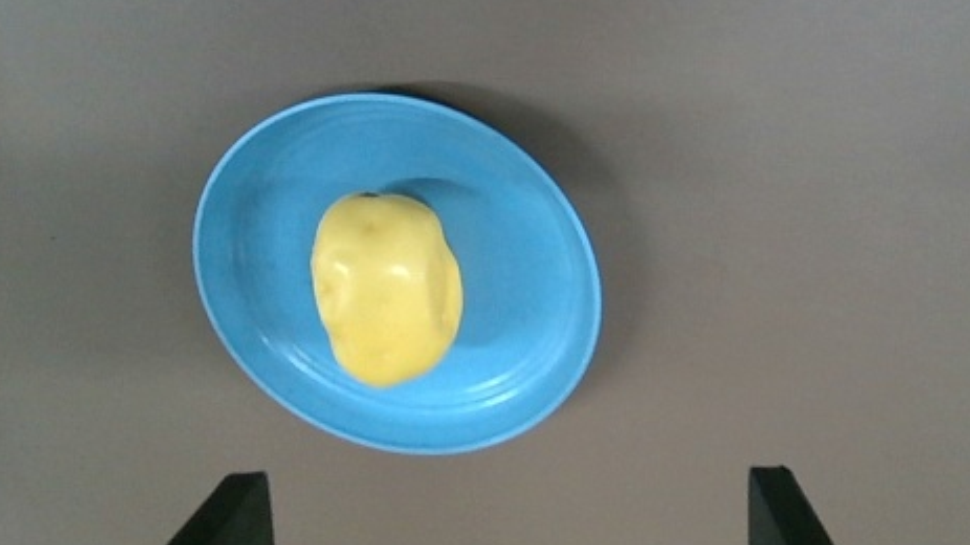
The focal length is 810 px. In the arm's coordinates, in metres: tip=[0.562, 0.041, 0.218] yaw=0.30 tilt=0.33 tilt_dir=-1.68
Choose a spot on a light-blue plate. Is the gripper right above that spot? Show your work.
Light-blue plate: pixel (520, 355)
Spot straight below the gripper: (602, 121)
Gap right in the picture ≈ -0.040 m
Gap up in the picture ≈ -0.123 m
Picture right, in the arm's axes = (cos(yaw), sin(yaw)) = (cos(0.30), sin(0.30)) = (0.955, 0.296)
Picture up, in the arm's axes = (-sin(yaw), cos(yaw)) = (-0.296, 0.955)
Move = gap right · picture right + gap up · picture up = -0.040 · (0.955, 0.296) + (-0.123) · (-0.296, 0.955) = (-0.002, -0.129) m
Target = tip + move = (0.562, 0.041) + (-0.002, -0.129) = (0.560, -0.088) m
Length of the move = √((-0.002)² + (-0.129)²) = 0.129 m
Lined up (within 0.02 m)? 0.129 ≥ 0.02, so no
